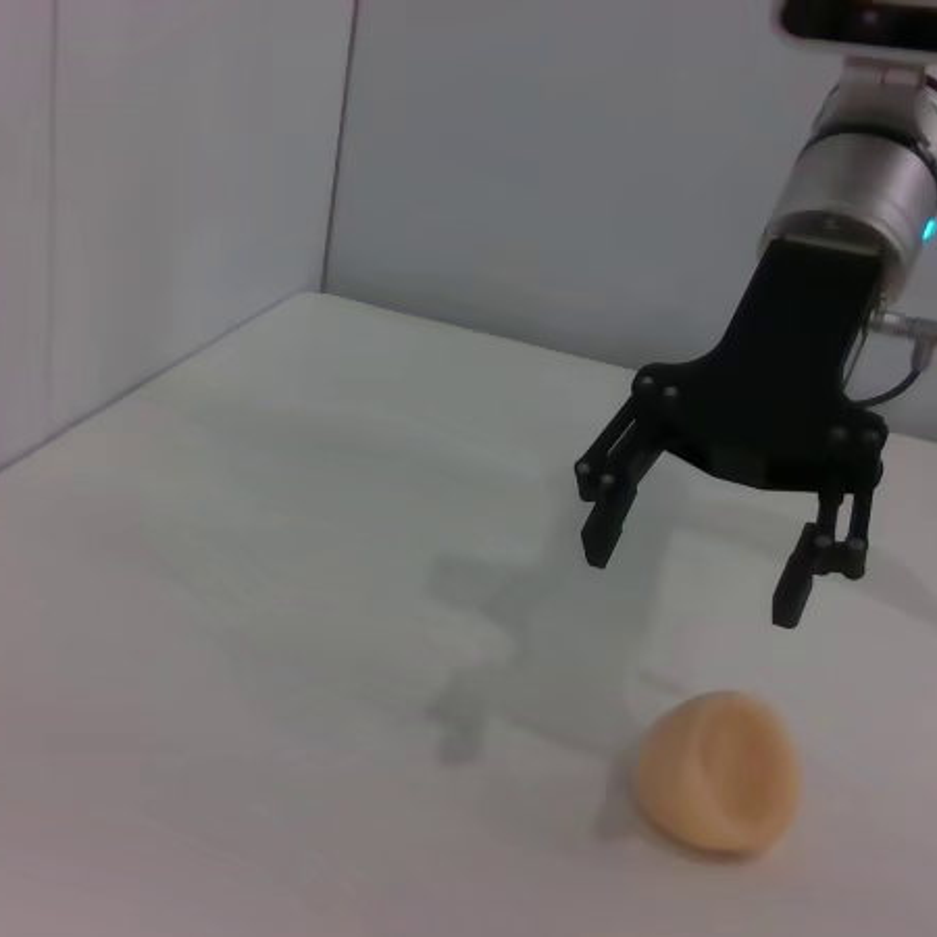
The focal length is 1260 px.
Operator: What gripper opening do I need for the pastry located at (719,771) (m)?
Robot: Maybe 0.057 m.
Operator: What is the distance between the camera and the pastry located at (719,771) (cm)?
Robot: It's roughly 44.5 cm from the lens.
